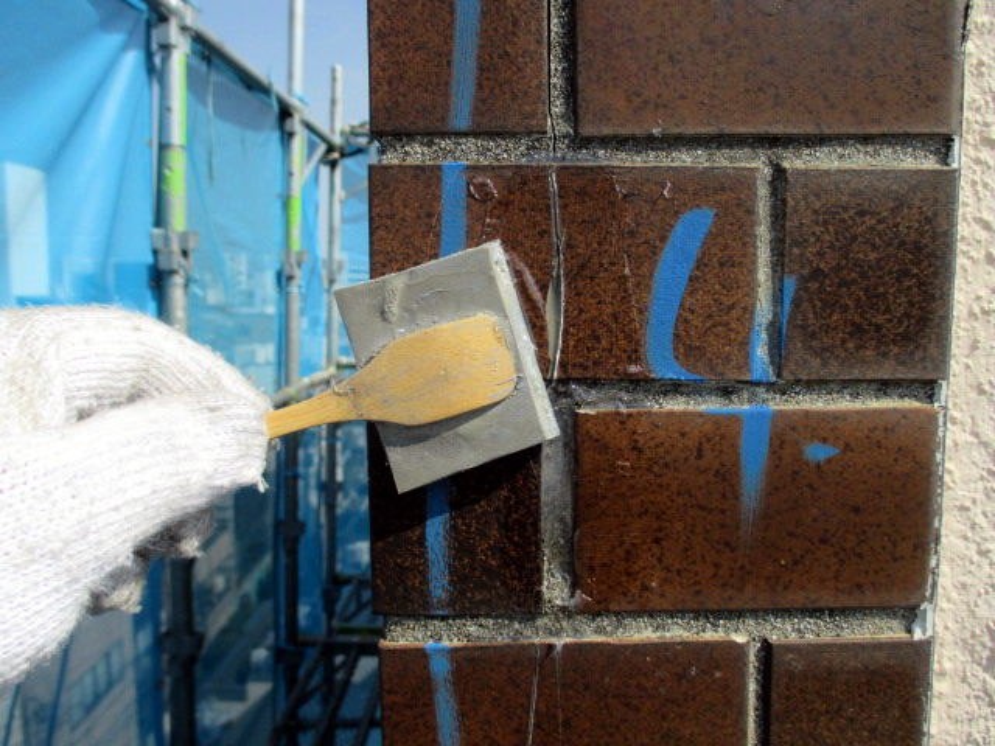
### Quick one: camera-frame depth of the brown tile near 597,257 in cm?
The scene depth at the brown tile near 597,257 is 21.9cm.

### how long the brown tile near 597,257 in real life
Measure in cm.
The length of the brown tile near 597,257 is about 10.9cm.

